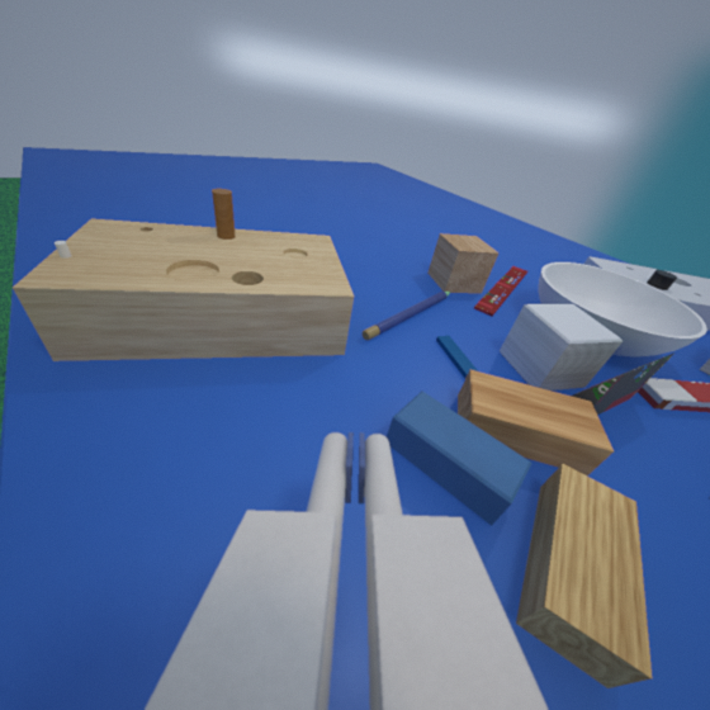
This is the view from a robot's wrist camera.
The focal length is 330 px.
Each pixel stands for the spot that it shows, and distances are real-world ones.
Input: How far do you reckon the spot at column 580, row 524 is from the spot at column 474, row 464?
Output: Approximately 0.05 meters.
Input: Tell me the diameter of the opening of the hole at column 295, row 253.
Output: Approximately 0.02 meters.
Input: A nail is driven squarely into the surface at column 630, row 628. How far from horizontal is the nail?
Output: Approximately 90 degrees.
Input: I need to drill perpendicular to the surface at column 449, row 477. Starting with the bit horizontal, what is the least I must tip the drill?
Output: Approximately 0 degrees.
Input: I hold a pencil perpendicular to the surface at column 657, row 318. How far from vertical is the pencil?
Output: Approximately 59 degrees.
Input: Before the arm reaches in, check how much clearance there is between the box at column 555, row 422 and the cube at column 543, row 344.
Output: Approximately 0.03 meters.
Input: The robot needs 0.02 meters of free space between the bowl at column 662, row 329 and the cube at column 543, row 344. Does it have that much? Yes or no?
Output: No.
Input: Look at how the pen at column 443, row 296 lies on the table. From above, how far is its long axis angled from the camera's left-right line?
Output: Approximately 47 degrees.
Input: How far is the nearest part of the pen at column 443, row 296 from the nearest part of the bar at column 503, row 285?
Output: Approximately 0.03 meters.
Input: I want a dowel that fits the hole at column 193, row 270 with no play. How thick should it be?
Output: Approximately 0.03 meters.
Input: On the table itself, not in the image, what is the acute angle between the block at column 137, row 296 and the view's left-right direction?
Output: Approximately 12 degrees.
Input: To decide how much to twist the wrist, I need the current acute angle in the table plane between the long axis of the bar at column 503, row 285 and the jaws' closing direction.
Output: Approximately 56 degrees.
